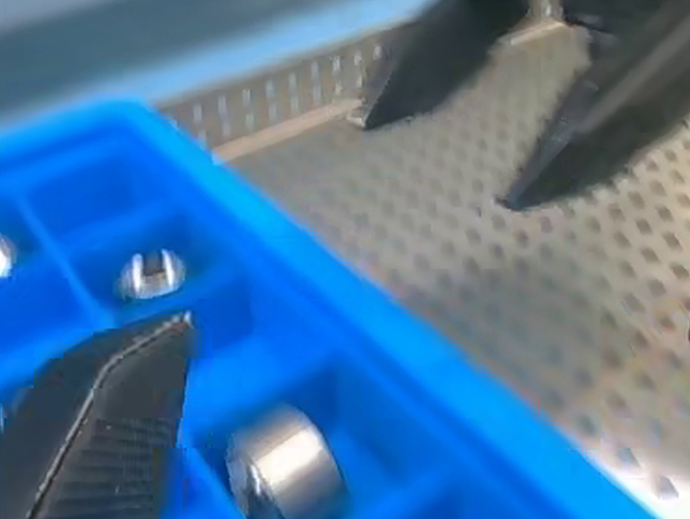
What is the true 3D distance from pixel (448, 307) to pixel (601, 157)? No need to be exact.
About 16 cm.
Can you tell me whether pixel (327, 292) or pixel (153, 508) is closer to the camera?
Pixel (153, 508).
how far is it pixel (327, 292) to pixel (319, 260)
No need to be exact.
About 2 cm.
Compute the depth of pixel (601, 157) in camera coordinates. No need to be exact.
About 16 cm.
